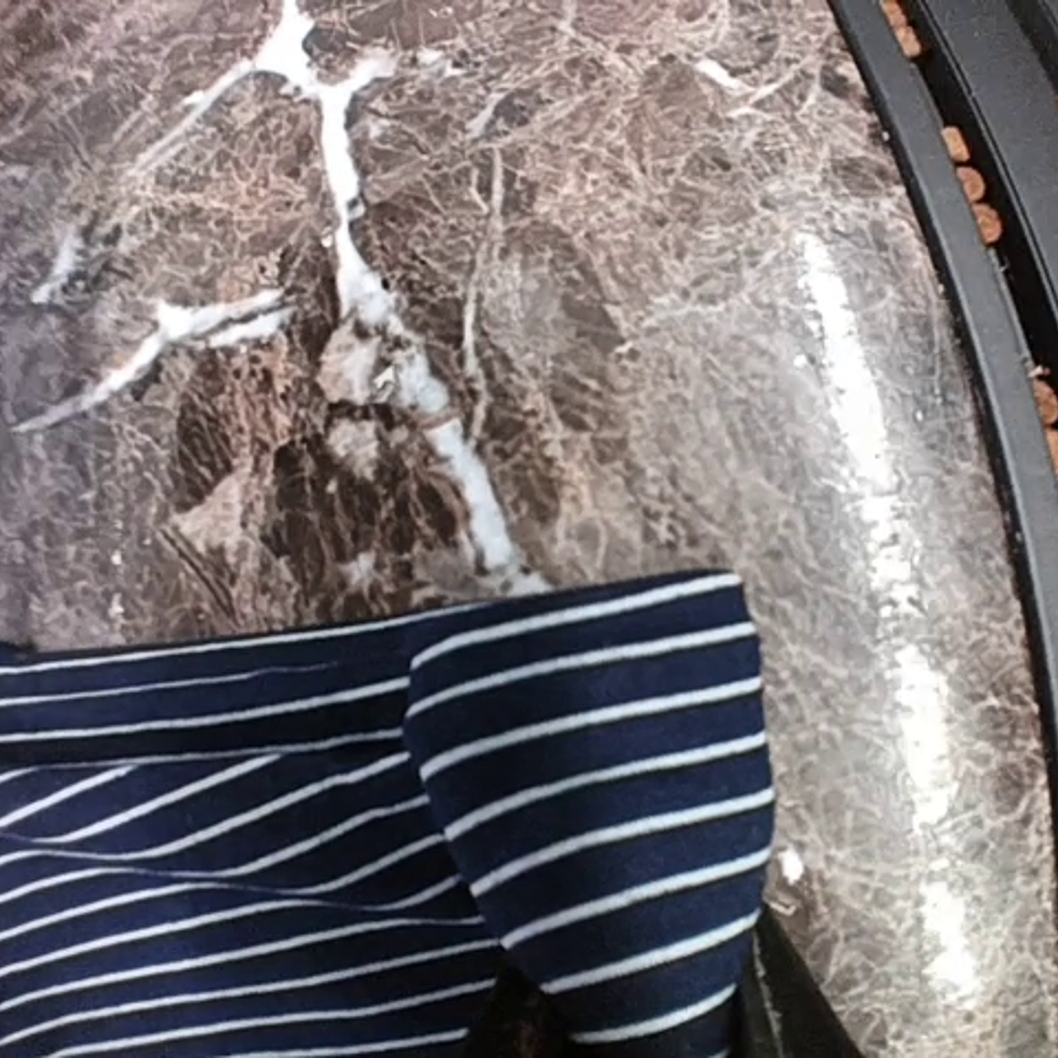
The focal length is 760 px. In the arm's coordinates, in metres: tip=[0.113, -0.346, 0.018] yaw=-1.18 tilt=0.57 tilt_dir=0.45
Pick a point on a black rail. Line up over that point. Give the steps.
Black rail: pixel (990, 331)
Where the gripper would land: (654, 933)
Error right in the picture ≈ 0.055 m
Error up in the picture ≈ 0.087 m
Picture right, in the arm's axes = (cos(yaw), sin(yaw)) = (cos(-1.18), sin(-1.18)) = (0.381, -0.925)
Picture up, in the arm's axes = (-sin(yaw), cos(yaw)) = (0.925, 0.381)
Move = error right * picture right + error up * picture up = 0.055 * (0.381, -0.925) + 0.087 * (0.925, 0.381) = (0.101, -0.018) m
New position = tip + move = (0.113, -0.346) + (0.101, -0.018) = (0.214, -0.364) m
Length of the move = sqrt(0.101^2 + (-0.018)^2) = 0.103 m
Already lined up (within 0.02 m)? 0.103 >= 0.02, so no
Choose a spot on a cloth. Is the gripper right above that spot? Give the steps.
Cloth: pixel (281, 847)
Where the gripper would land: (654, 933)
Error right in the picture ≈ -0.054 m
Error up in the picture ≈ 0.009 m
Picture right, in the arm's axes = (cos(yaw), sin(yaw)) = (cos(-1.18), sin(-1.18)) = (0.381, -0.925)
Picture up, in the arm's axes = (-sin(yaw), cos(yaw)) = (0.925, 0.381)
Move = error right * picture right + error up * picture up = -0.054 * (0.381, -0.925) + 0.009 * (0.925, 0.381) = (-0.012, 0.053) m
New position = tip + move = (0.113, -0.346) + (-0.012, 0.053) = (0.101, -0.293) m
Length of the move = sqrt((-0.012)^2 + 0.053^2) = 0.054 m
Lined up (within 0.02 m)? 0.054 >= 0.02, so no
